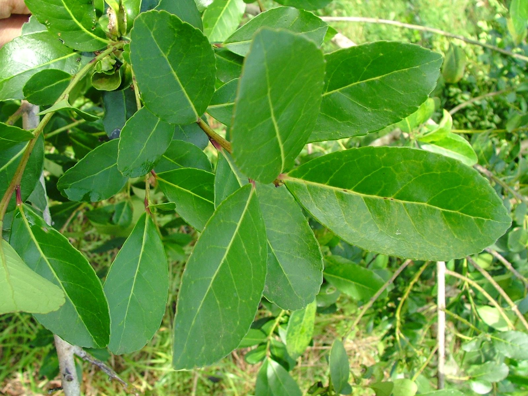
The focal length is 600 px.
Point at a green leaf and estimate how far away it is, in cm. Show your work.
Position in the image: (402, 202)
Opposite edges: (284, 180), (509, 223)
Size in pixels = sqrt((509 - 284)^2 + (223 - 180)^2) = 229 px
True size: about 9.8 cm
Distance from the camera = focal length * true size / size in pixels = 600 * 9.8 / 229 = 25.7 cm
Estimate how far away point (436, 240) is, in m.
0.254
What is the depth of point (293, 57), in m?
0.215
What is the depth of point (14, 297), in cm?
24.3
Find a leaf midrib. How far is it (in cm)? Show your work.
Position in the image: (383, 198)
Opposite edges: (285, 178), (504, 222)
Size in pixels = sqrt((504 - 285)^2 + (222 - 178)^2) = 223 px
True size: about 9.9 cm
Distance from the camera = focal length * true size / size in pixels = 600 * 9.9 / 223 = 26.6 cm
